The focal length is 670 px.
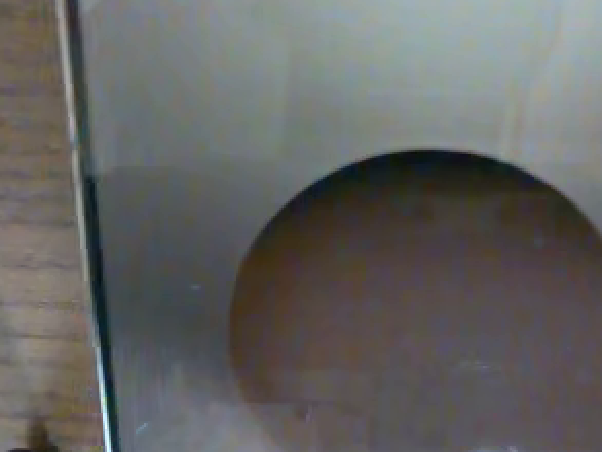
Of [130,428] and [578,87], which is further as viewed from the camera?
[130,428]

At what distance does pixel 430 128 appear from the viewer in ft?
0.254

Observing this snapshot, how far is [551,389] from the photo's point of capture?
8.6 cm

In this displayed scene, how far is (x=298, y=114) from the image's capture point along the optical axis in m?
0.079

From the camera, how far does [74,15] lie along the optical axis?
78 mm

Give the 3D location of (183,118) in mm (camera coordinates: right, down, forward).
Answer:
(-13, -13, 81)

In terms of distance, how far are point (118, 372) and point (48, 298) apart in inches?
0.53

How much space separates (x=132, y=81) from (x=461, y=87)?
38 millimetres

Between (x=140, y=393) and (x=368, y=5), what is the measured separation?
59 millimetres

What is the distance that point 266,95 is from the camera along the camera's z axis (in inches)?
3.09

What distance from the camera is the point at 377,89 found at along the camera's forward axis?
77mm

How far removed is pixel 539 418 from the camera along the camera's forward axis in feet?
0.288

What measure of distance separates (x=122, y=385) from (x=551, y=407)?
0.193 ft

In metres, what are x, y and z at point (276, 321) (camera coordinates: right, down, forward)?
(-0.003, 0.012, 0.088)

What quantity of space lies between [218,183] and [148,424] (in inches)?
1.45

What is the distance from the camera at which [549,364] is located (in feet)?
0.279

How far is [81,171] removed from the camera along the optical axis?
3.31 inches

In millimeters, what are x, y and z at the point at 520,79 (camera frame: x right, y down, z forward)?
(25, -17, 75)
